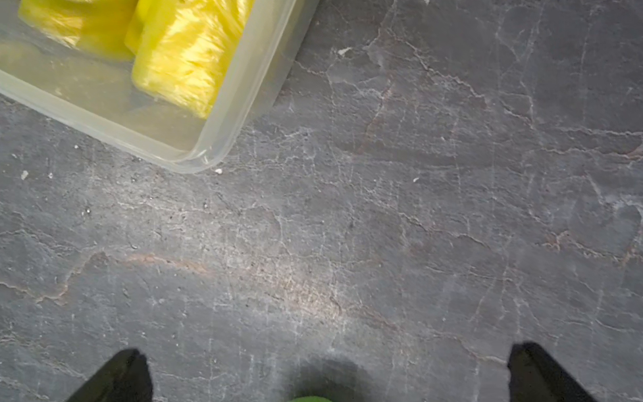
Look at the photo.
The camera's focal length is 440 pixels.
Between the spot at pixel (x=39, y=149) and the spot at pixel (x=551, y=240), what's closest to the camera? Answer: The spot at pixel (x=551, y=240)
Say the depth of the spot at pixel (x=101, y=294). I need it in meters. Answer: 0.288 m
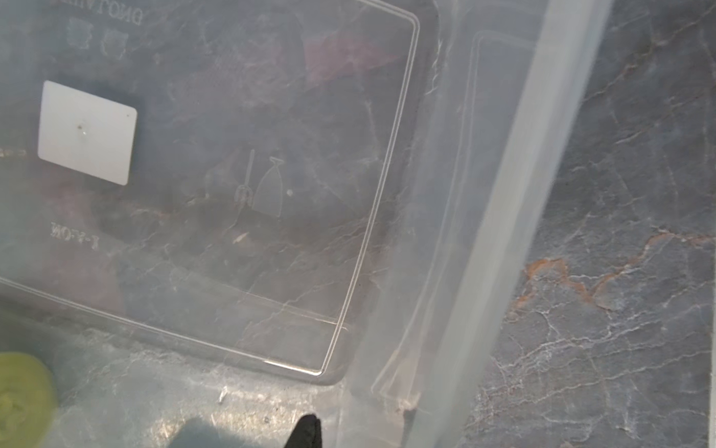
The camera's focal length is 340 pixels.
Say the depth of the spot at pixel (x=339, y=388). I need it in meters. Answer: 0.160 m
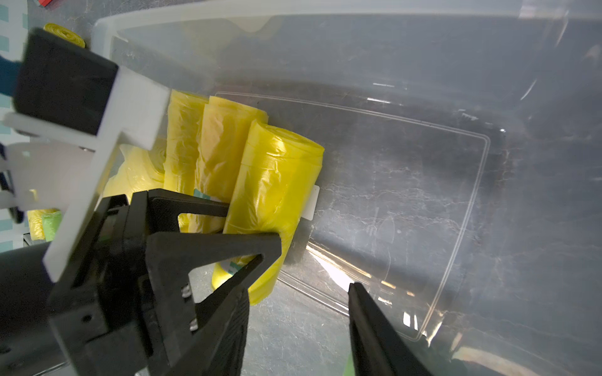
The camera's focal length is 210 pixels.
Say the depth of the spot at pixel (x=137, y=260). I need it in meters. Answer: 0.105 m
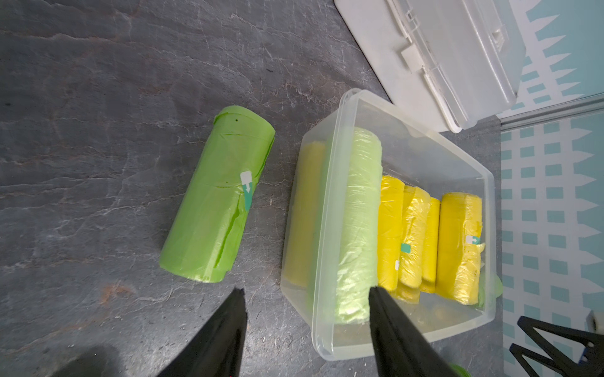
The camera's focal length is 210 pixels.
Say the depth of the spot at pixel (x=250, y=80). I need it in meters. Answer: 0.221 m
